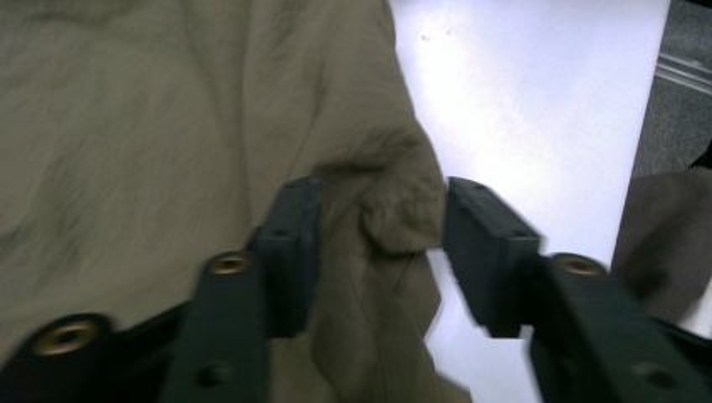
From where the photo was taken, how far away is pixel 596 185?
17.5cm

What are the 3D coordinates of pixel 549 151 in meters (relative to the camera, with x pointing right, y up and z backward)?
(0.097, 0.025, -0.181)

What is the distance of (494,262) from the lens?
7.6 centimetres

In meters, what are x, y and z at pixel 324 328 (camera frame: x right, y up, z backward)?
(-0.012, -0.049, -0.140)

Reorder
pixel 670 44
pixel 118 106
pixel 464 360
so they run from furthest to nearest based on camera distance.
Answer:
pixel 670 44 → pixel 118 106 → pixel 464 360

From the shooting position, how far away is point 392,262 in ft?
0.511

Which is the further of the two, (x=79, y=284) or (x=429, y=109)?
(x=429, y=109)

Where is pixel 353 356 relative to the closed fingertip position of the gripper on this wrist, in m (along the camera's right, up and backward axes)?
(-0.011, -0.049, -0.020)

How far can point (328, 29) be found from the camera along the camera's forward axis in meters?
0.195

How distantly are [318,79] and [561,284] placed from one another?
152 millimetres

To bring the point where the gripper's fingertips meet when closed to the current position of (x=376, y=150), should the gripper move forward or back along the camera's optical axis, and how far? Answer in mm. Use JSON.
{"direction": "forward", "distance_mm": 45}

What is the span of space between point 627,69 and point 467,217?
184mm

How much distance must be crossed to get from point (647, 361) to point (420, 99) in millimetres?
161

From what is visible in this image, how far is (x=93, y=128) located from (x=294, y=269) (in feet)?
0.546

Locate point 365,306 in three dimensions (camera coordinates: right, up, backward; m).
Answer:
(0.004, -0.042, -0.145)

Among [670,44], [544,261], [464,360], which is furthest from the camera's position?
[670,44]

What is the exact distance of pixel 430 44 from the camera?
20.5cm

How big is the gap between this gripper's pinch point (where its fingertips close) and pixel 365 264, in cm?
4.6

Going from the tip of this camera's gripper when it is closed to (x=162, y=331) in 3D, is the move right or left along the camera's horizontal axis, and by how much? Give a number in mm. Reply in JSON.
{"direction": "left", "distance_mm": 45}

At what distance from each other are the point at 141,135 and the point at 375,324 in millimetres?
145

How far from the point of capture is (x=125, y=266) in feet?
0.514

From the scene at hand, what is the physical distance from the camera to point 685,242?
0.796 feet

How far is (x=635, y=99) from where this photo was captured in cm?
19.3

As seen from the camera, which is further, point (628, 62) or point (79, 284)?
point (628, 62)

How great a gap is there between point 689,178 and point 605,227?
6.97 inches

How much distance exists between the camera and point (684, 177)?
0.277 m

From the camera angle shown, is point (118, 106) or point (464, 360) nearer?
point (464, 360)
